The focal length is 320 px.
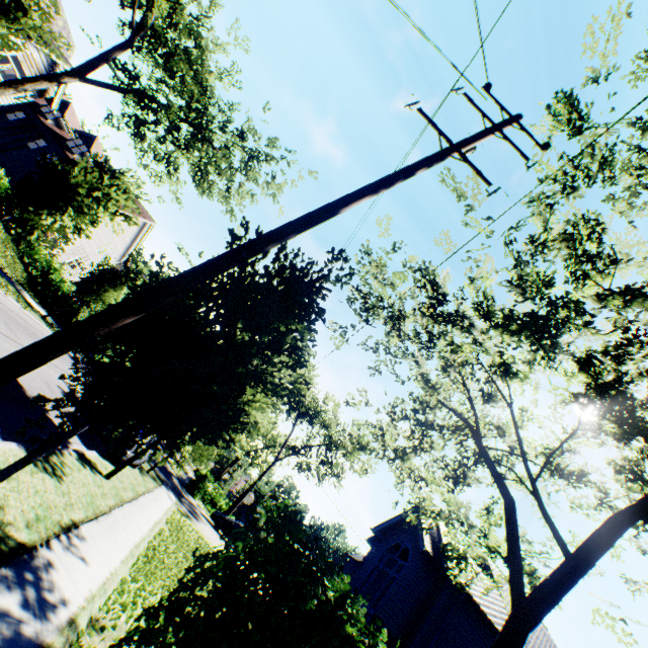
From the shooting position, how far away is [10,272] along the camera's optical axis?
62.1 feet

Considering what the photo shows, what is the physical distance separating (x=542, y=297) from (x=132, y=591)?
1102cm

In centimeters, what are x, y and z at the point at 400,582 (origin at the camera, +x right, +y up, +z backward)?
(345, -1166, -1461)

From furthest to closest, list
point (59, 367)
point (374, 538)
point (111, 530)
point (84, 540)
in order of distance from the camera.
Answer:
point (374, 538) → point (59, 367) → point (111, 530) → point (84, 540)

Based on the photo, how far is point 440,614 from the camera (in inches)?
541

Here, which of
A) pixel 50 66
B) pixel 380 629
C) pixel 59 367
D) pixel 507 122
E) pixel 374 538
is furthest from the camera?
pixel 374 538

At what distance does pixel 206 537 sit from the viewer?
2030cm

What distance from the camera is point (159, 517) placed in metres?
13.4

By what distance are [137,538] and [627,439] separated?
1294 centimetres

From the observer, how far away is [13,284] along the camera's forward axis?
17828 millimetres

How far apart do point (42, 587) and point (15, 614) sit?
787 mm

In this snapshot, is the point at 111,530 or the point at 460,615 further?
the point at 460,615

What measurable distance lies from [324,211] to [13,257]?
26623 mm

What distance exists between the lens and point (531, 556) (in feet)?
29.2

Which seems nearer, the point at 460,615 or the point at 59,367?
the point at 460,615

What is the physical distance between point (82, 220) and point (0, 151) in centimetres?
2975

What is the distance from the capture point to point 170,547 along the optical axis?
1225 cm

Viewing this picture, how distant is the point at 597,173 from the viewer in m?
6.45

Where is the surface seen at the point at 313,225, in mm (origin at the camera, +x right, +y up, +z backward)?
(-146, 1358, -4457)

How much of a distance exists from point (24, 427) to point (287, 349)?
4055 millimetres

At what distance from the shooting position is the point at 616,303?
590 centimetres

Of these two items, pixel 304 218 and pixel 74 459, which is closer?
pixel 304 218

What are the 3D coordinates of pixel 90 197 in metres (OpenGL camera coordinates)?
(-9.71, 5.25, -13.48)
